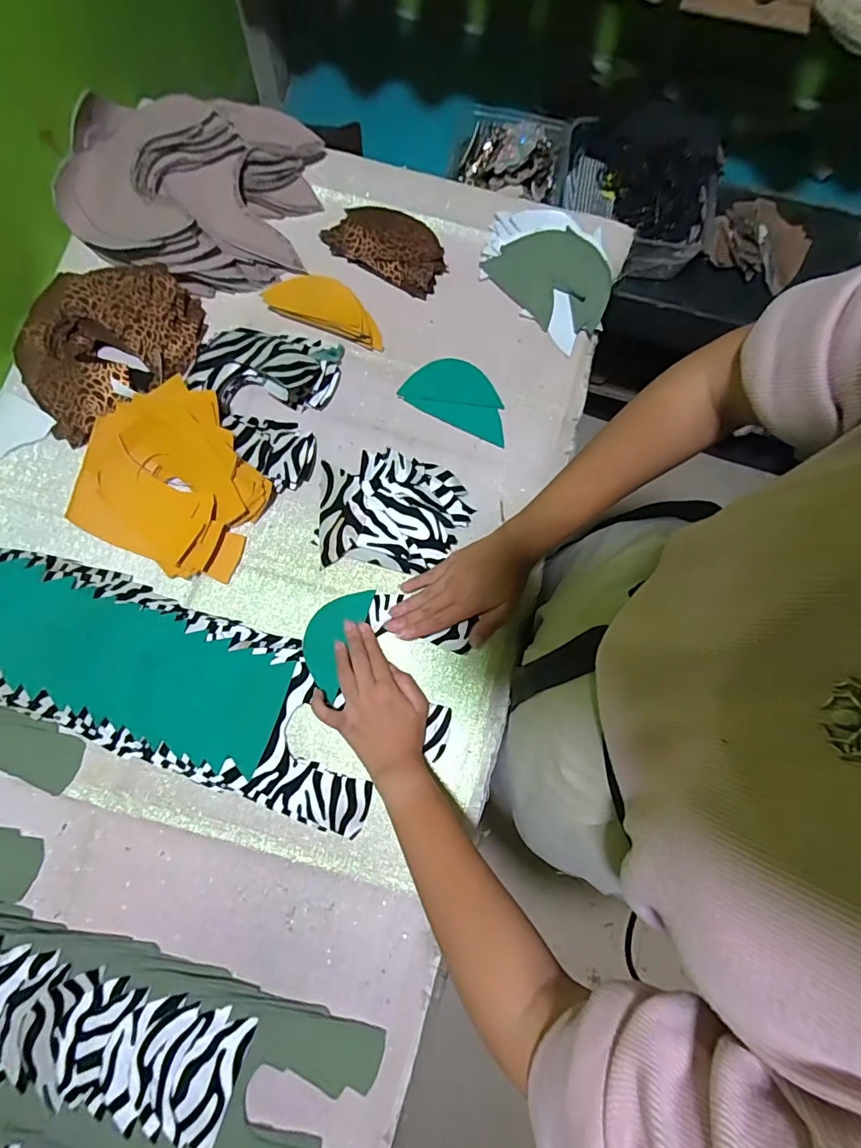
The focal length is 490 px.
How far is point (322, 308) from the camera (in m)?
0.53
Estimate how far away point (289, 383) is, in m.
0.49
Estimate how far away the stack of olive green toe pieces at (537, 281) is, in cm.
54.7
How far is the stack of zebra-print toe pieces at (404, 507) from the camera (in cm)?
50.9
